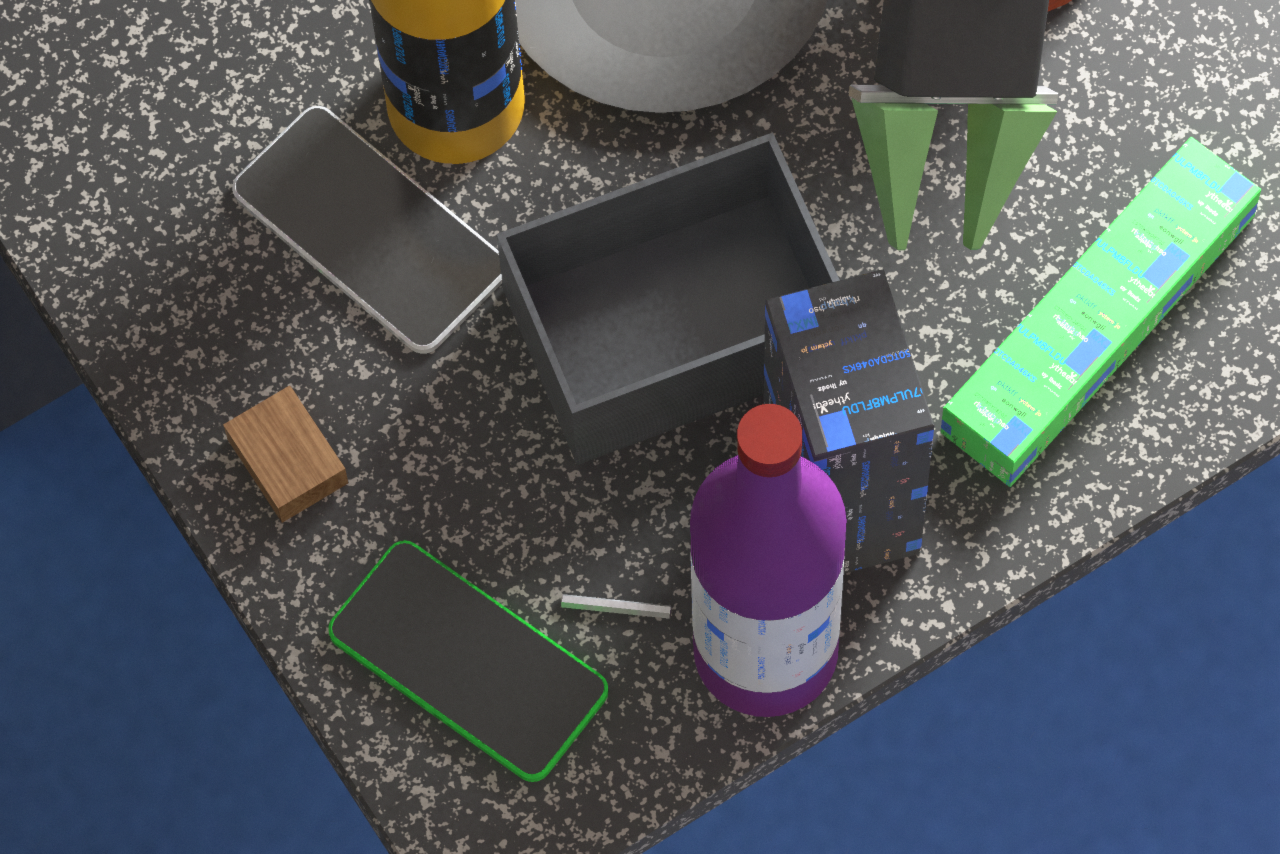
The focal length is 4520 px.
Tell me the distance between the camera and the bottle at 767,571. Answer in feet. No need to be exact. Tell me briefly.
About 7 ft from the camera.
What's the 3D distance the box at 1099,311 to the bottle at 767,571? Answer in feet. No need to be exact. Tell me briefly.
Straight line: 1 ft.
Find the real distance, not the image one, between the surface at 167,171 and the phone at 468,660. Answer in feet. No need to be exact. Tell me briefly.
1 ft or so.
How far away from the viewer does the phone at 468,660 sit? Answer in feet. No need to be exact. Tell me briefly.
Somewhere near 8 ft.
